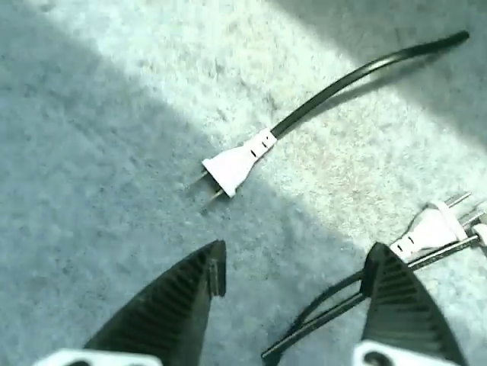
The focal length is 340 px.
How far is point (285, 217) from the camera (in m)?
0.188
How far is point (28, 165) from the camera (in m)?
0.183
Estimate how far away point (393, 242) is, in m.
0.189
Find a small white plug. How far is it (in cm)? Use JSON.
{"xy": [230, 167], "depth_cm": 17.8}
